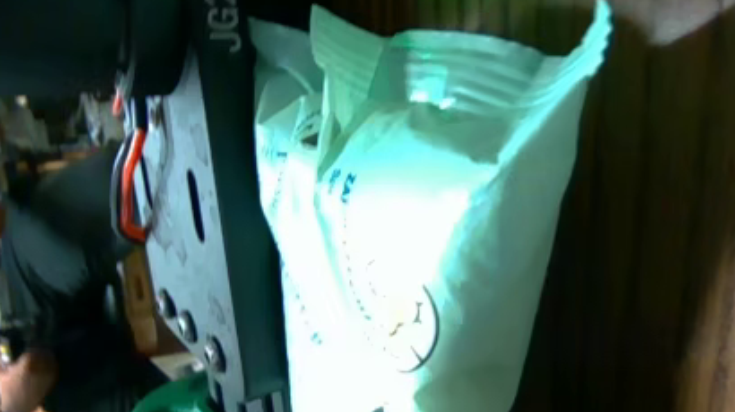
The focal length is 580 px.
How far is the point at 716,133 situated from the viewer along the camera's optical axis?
0.062 metres

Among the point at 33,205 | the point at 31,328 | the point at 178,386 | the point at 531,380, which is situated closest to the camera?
the point at 531,380

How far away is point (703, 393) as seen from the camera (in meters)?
0.067

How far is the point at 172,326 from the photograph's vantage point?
0.553 ft

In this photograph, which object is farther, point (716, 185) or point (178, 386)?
point (178, 386)

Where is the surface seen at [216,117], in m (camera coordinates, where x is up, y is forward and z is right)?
(0.017, 0.116, -0.029)

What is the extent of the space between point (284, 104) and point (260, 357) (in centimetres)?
5.5

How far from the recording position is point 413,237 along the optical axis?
7.0 centimetres

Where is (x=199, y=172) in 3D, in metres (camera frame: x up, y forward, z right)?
(0.007, 0.125, -0.034)

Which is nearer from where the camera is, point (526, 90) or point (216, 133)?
point (526, 90)

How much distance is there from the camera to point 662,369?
0.072 m

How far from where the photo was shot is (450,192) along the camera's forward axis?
0.219 feet

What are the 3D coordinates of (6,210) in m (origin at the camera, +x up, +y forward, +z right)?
(-0.010, 0.994, -0.576)

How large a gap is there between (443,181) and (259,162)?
2.13 inches

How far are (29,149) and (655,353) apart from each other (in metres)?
1.176

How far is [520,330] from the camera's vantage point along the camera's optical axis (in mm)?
71

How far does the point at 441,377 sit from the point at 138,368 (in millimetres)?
1265

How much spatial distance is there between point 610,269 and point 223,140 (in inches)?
3.03

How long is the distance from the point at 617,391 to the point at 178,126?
0.099 m

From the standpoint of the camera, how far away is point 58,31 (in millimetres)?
109

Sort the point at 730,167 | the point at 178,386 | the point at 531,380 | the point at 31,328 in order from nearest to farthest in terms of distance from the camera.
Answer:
the point at 730,167
the point at 531,380
the point at 178,386
the point at 31,328

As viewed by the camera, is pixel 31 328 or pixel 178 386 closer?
pixel 178 386

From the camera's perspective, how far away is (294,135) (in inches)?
4.17
